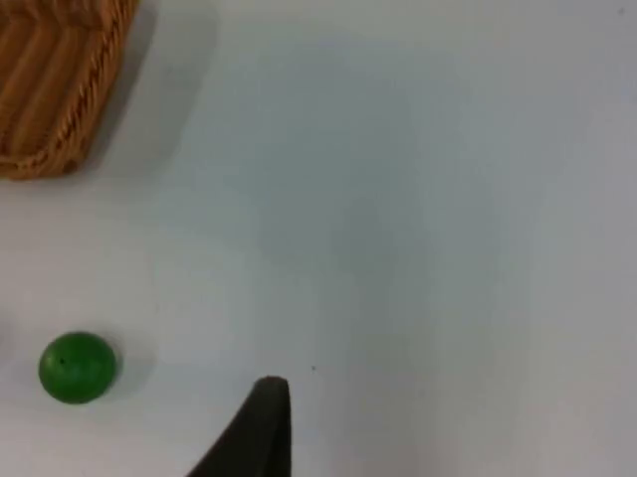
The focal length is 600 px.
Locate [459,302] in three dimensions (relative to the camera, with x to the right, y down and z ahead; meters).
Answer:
(0.098, 0.033, 0.422)

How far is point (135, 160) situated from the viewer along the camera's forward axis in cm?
46.0

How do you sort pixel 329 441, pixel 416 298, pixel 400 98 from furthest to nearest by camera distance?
pixel 400 98, pixel 416 298, pixel 329 441

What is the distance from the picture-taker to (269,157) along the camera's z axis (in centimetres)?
46.4

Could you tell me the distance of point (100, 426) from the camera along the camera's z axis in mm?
385

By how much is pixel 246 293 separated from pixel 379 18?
27.1 cm

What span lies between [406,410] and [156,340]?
0.17 metres

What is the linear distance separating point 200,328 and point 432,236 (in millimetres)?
177

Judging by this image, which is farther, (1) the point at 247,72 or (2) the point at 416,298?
(1) the point at 247,72

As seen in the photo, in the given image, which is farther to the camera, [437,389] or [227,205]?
[227,205]

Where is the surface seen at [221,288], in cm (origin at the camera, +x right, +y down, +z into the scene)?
(-6.7, 2.3, 42.2)

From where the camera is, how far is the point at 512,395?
0.40m

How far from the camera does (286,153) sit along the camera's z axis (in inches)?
18.34

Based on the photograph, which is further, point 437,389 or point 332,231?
point 332,231

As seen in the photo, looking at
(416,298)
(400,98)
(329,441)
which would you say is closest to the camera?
(329,441)

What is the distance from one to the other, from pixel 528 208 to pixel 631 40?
196 millimetres

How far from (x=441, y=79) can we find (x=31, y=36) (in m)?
0.34

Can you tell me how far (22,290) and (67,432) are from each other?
104 millimetres

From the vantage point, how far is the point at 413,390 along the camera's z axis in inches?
15.66

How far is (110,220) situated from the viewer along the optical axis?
0.44m

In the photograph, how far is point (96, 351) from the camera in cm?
37.3

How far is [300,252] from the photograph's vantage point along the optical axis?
0.43 metres

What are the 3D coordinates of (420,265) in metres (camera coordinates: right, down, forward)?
(0.073, 0.007, 0.432)
